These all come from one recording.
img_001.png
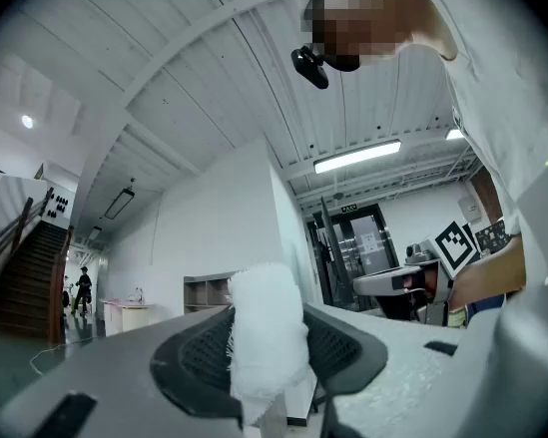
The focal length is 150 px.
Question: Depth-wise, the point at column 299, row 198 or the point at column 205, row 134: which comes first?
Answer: point at column 205, row 134

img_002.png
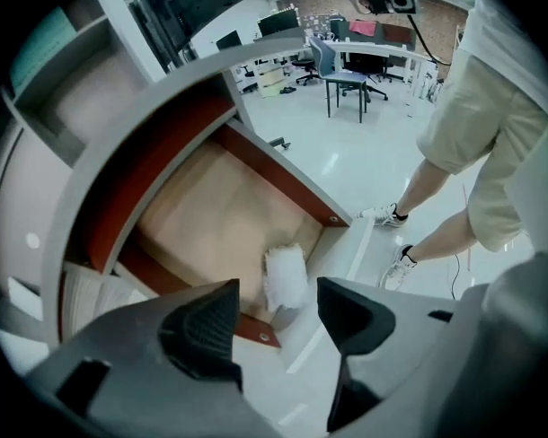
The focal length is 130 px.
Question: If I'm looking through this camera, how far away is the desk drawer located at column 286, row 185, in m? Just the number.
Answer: 0.17

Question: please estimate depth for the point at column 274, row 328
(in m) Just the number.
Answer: 0.17

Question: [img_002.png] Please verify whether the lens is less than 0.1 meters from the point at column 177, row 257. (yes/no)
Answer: No.

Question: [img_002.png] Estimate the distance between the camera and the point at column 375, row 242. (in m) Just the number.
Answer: 0.60

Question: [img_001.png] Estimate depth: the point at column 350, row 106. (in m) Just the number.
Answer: 1.53

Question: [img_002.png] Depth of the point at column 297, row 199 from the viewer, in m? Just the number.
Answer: 0.19

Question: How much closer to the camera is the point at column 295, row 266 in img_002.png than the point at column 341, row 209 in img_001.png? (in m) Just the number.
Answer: 2.80

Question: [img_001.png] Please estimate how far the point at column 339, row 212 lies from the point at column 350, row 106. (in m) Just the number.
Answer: 2.59

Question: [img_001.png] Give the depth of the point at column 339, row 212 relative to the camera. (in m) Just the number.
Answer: 3.70

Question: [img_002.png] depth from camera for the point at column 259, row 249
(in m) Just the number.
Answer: 0.18

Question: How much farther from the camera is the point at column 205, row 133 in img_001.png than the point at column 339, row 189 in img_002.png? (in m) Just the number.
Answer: 0.81

